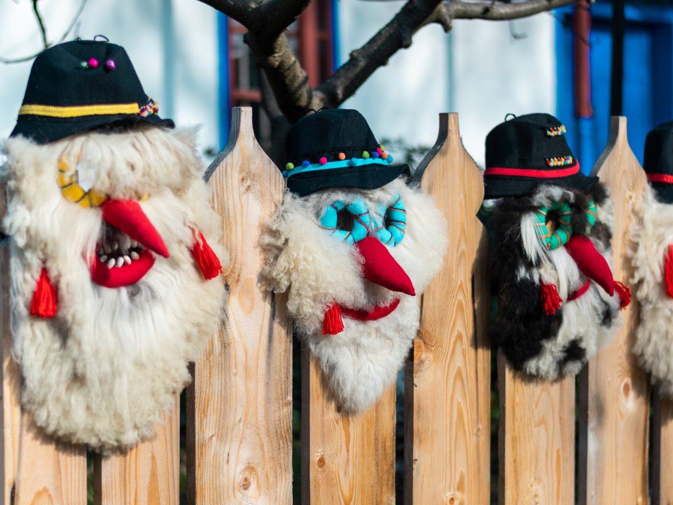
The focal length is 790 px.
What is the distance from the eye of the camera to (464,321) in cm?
227

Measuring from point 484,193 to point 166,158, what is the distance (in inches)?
39.1

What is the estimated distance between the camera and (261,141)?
5.19 m

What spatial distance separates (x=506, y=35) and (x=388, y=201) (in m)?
5.09

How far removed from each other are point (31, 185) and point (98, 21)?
12.5 feet

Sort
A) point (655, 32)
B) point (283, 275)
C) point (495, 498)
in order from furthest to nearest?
point (655, 32) → point (495, 498) → point (283, 275)

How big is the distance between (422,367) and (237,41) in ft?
13.4

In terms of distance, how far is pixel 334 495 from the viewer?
206 centimetres

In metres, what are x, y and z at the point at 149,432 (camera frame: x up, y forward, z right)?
(-0.40, 1.74, -0.41)

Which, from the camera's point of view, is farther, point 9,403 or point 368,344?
point 368,344

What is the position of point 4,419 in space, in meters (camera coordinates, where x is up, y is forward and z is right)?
(-0.33, 1.59, -0.66)

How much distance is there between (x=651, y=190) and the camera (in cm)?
247

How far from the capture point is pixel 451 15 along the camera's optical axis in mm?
2916

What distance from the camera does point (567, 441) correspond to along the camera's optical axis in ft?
8.26

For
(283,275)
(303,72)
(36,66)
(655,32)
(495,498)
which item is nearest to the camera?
(36,66)

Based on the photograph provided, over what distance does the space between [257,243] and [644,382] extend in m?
1.51

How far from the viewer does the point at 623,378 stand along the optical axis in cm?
259

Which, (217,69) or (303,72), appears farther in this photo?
(217,69)

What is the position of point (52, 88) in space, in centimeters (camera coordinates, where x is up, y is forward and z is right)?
(32, 154, -55)

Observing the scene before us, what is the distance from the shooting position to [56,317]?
1.57m

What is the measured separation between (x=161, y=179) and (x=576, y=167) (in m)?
1.23

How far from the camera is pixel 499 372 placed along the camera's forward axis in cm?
234

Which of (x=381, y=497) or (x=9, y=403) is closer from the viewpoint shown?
(x=9, y=403)
